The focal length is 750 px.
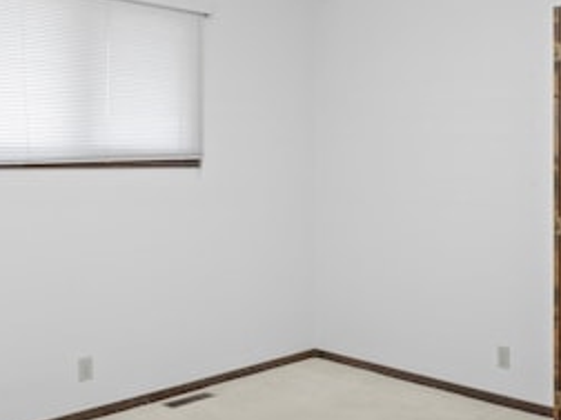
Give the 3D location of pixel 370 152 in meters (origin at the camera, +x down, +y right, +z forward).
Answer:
(-0.38, 0.60, 4.87)

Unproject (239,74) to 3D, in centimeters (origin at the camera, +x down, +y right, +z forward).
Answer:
(-87, -25, 479)

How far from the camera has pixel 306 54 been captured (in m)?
5.18

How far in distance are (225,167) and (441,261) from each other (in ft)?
4.78

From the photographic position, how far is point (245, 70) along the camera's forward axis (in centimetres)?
482

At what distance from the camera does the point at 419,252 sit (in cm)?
461

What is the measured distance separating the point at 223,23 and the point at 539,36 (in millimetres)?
1948

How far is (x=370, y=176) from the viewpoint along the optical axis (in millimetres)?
4885

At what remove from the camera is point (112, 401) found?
4.27 meters

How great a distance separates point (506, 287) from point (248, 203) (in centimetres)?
172

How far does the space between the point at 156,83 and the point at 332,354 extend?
2173 mm

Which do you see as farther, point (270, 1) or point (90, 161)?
point (270, 1)

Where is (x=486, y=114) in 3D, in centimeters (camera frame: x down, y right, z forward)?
(-55, 119, 417)

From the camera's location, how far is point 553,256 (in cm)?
375

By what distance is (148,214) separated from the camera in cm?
438

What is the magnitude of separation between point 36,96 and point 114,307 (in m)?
1.20

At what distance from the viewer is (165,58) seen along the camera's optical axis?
441 centimetres

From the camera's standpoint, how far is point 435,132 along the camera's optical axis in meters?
4.46

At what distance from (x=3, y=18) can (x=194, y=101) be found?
3.82 feet

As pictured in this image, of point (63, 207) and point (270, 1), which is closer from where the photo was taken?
point (63, 207)

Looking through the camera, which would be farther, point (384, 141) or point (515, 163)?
point (384, 141)
